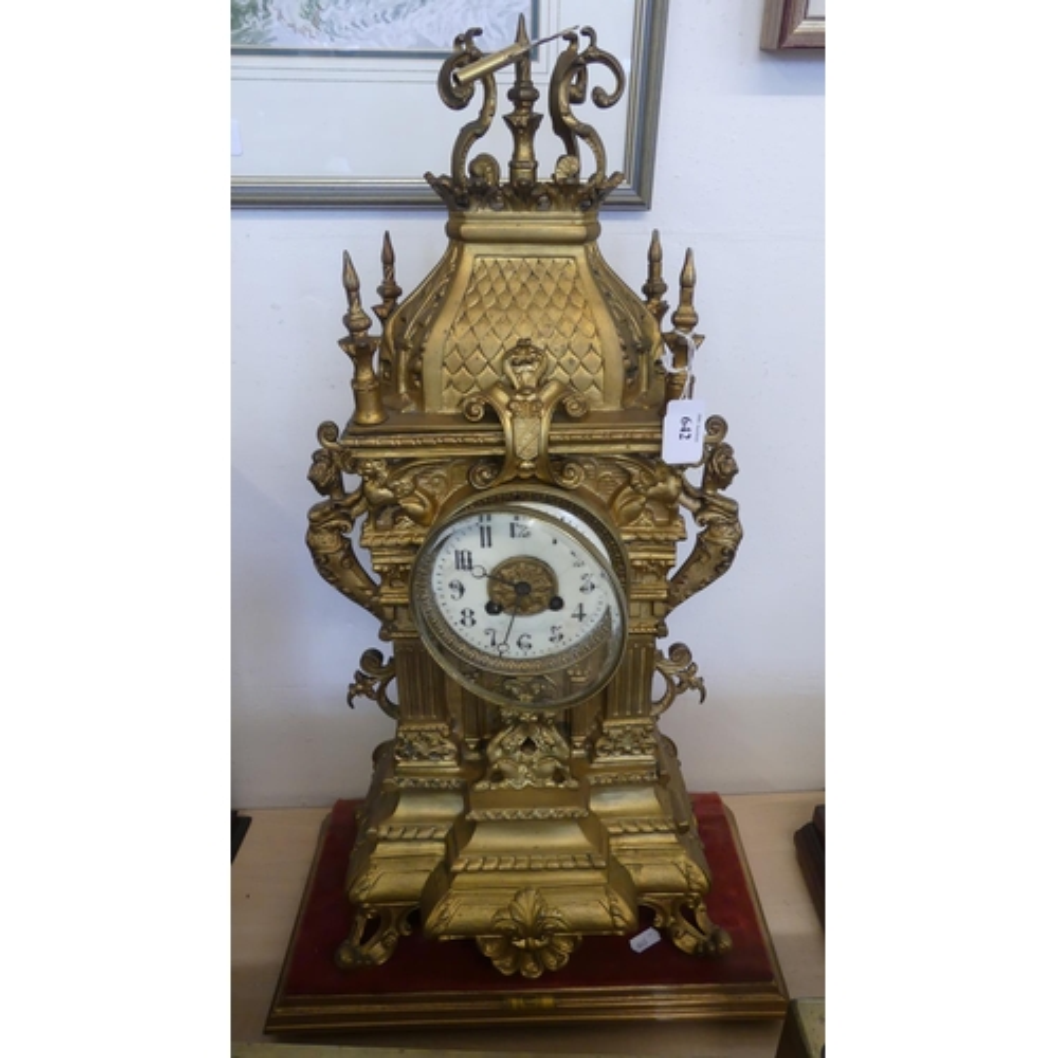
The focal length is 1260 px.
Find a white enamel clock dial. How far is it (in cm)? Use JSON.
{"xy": [521, 604], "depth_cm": 75.2}
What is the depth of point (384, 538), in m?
0.768
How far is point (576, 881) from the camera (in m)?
0.827
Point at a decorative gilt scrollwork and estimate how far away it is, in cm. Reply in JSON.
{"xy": [709, 519], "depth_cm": 78.7}
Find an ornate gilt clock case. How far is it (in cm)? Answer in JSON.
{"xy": [519, 559], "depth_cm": 74.4}
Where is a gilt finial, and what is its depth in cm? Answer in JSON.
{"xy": [654, 280], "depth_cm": 78.1}
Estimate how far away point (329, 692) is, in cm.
105.2
